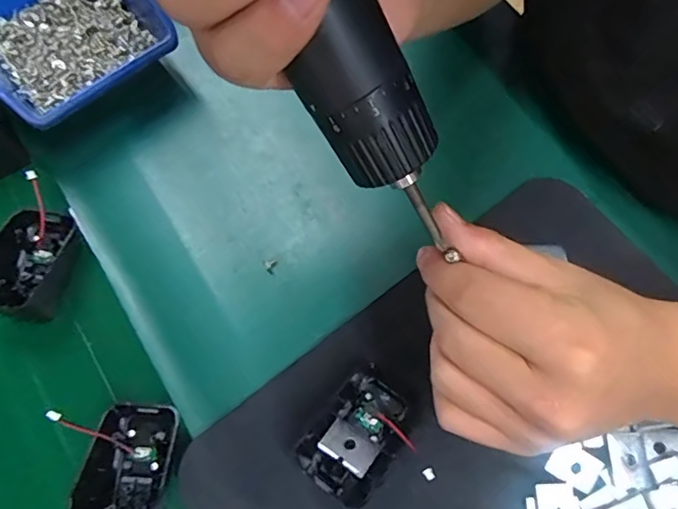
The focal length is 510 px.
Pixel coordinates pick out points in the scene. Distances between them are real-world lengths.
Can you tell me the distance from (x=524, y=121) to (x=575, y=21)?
0.078 m

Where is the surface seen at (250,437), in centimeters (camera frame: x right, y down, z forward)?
(-5.1, 10.5, 29.3)

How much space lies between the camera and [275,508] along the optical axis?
0.282 metres

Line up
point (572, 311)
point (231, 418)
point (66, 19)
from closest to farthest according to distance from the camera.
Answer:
point (572, 311), point (231, 418), point (66, 19)

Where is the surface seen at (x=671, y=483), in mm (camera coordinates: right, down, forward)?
(178, 123, 263)

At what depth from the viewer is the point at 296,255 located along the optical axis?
0.335 meters

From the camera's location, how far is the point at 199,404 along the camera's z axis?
11.79 inches

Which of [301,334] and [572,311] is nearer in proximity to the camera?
[572,311]

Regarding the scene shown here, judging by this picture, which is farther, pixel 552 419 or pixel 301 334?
pixel 301 334

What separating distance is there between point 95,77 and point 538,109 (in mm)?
296

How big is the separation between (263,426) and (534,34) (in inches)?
10.82

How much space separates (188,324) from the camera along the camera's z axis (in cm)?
31.9

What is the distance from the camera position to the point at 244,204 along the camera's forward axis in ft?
1.138

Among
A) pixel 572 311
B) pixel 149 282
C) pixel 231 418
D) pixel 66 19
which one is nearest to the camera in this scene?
pixel 572 311

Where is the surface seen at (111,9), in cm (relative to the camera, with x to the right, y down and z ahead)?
(-15.8, -17.0, 37.1)

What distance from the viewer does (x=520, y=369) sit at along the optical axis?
0.183 meters

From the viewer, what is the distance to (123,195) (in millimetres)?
351

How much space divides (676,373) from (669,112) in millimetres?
133

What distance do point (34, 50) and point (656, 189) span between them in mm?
414

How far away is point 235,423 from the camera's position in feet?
0.967

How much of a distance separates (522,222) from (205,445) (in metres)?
0.247

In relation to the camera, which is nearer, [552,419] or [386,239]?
[552,419]

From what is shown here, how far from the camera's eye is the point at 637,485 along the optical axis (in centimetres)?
26.3
